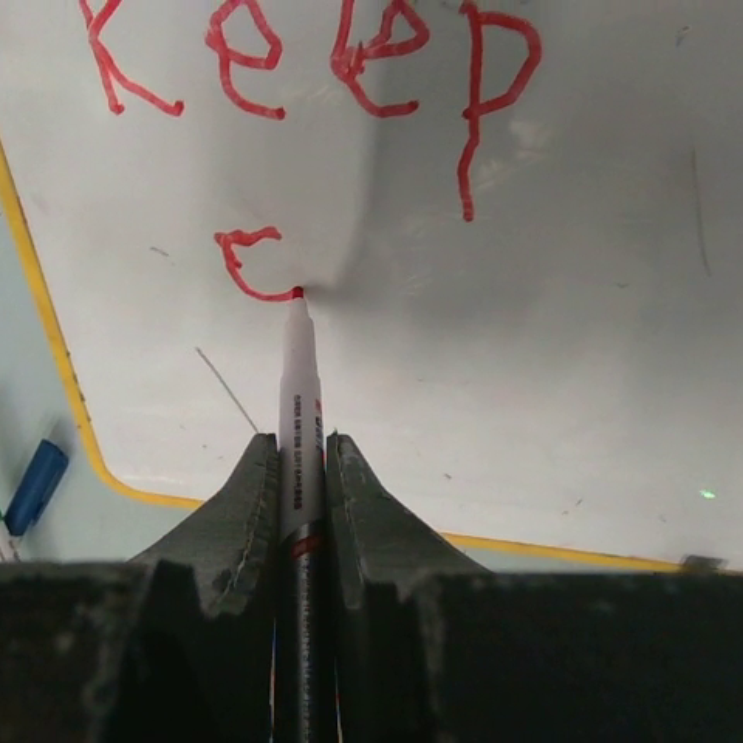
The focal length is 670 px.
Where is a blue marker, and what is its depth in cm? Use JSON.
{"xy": [45, 468], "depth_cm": 28.7}
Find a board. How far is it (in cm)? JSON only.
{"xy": [596, 202], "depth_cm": 15.7}
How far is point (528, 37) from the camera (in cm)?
13.7
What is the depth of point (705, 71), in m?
0.136
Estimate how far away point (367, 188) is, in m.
0.164
